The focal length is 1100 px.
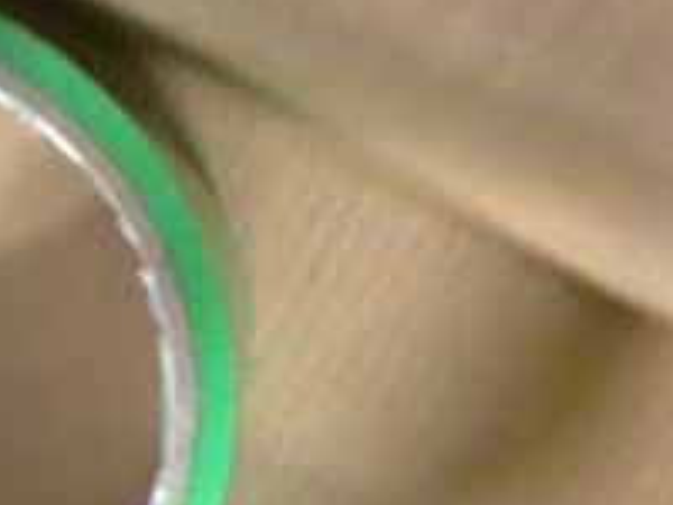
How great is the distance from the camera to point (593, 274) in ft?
0.507

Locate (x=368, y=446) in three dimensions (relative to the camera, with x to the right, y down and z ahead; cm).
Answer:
(0.4, 2.8, 16.3)

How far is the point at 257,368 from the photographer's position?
162 millimetres

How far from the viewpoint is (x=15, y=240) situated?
0.159 m

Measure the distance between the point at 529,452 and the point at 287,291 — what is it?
0.042m

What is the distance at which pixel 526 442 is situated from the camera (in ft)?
0.538

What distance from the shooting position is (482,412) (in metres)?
0.164

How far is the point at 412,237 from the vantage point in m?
0.162

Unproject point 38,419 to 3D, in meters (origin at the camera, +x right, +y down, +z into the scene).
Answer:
(-0.045, 0.025, 0.161)

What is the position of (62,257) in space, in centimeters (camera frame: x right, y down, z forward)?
(-4.1, 0.1, 16.0)

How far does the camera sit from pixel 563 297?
16.3cm

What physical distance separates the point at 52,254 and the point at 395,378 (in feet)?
0.176

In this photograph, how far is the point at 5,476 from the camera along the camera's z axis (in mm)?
161

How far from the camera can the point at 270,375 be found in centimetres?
16.2
